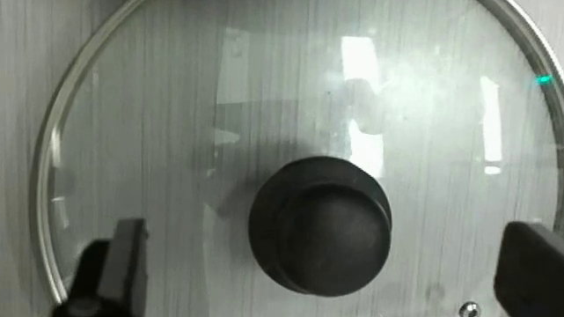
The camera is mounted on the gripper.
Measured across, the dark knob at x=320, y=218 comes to 2 in.
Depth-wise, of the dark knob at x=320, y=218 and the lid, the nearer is the dark knob.
